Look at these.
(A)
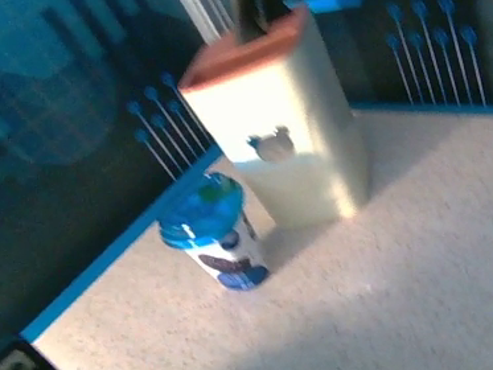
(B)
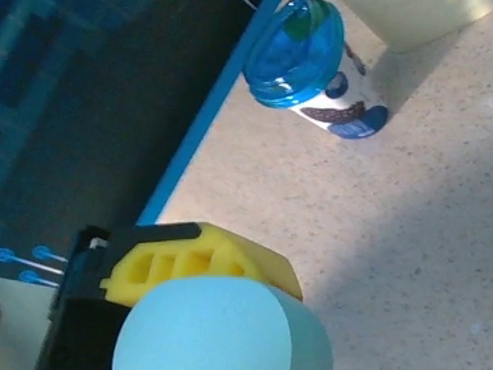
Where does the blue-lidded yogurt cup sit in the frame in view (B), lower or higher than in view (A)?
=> higher
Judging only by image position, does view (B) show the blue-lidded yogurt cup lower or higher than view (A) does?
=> higher
